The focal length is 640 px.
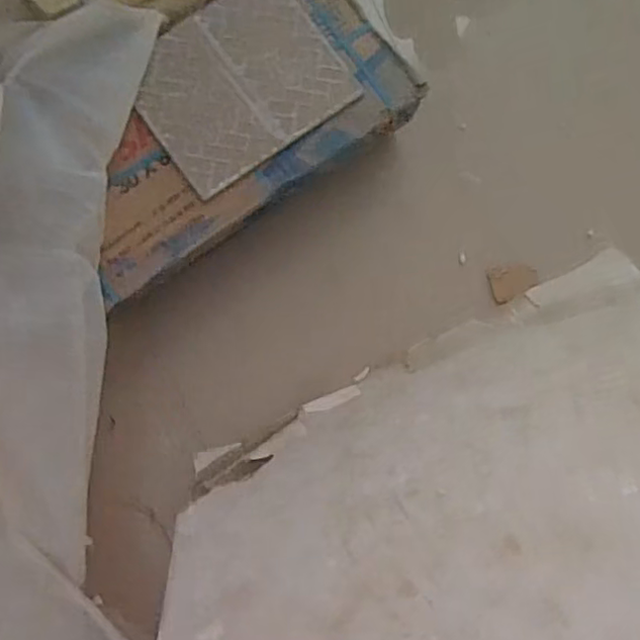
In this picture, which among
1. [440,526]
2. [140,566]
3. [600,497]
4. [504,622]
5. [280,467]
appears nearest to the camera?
[504,622]

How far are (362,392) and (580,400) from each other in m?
0.384

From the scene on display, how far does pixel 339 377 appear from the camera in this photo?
124.2 cm

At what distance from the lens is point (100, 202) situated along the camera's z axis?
3.091 ft

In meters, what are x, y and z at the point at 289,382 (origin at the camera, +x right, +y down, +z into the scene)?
(-0.057, 0.119, 1.224)

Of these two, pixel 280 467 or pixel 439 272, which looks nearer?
pixel 280 467

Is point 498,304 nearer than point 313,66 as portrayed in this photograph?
No

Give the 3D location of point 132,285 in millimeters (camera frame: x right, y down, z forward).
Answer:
(-282, -52, 977)

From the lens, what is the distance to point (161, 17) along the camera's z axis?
3.402ft

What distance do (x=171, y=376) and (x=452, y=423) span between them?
1.691ft

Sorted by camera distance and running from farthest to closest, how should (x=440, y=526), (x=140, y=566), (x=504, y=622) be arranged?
(x=140, y=566) → (x=440, y=526) → (x=504, y=622)

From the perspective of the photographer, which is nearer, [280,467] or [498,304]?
[280,467]

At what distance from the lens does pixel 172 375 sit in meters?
1.134

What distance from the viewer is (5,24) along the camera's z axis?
122.4 centimetres

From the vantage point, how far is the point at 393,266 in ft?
3.989

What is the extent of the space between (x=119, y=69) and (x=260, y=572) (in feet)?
2.484

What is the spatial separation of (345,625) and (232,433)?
2.029 ft

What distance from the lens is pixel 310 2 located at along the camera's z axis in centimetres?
102.2

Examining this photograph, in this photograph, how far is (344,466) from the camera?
0.880 m

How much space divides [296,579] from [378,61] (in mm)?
771

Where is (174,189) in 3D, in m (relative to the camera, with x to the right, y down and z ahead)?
(-0.221, -0.198, 0.980)

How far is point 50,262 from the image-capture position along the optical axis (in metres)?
0.907

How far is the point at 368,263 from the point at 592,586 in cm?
80.4
